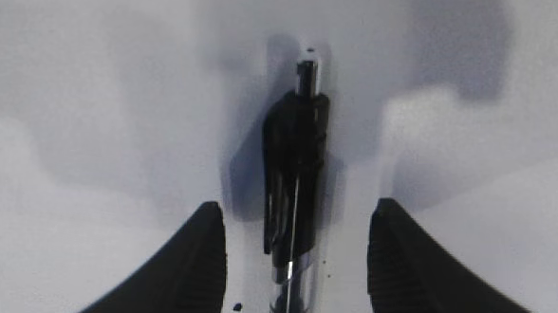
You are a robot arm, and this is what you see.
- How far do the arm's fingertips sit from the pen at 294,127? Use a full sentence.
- The separation between the fingertips and the pen at 294,127 measures 2.6cm.
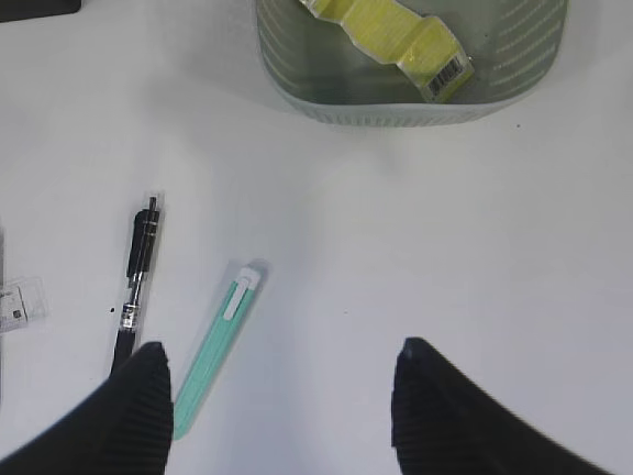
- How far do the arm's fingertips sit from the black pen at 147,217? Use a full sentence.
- The separation between the fingertips and the black pen at 147,217 measures 26.4cm.
